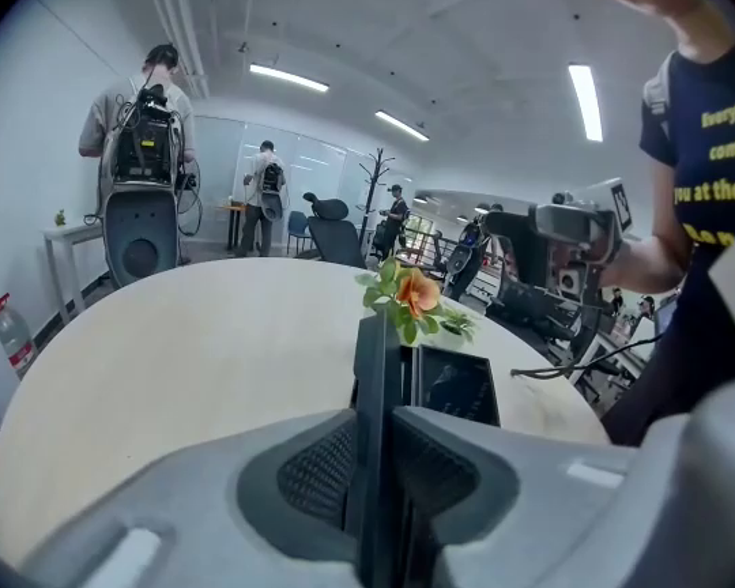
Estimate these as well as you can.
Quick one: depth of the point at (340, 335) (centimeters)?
About 34.3 centimeters
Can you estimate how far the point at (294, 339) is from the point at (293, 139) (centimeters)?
About 463.2 centimeters
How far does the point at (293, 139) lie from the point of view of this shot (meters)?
About 3.451 meters
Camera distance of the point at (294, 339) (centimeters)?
About 30.3 centimeters
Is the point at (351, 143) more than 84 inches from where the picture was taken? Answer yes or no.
Yes
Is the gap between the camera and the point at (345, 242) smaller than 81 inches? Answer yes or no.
Yes
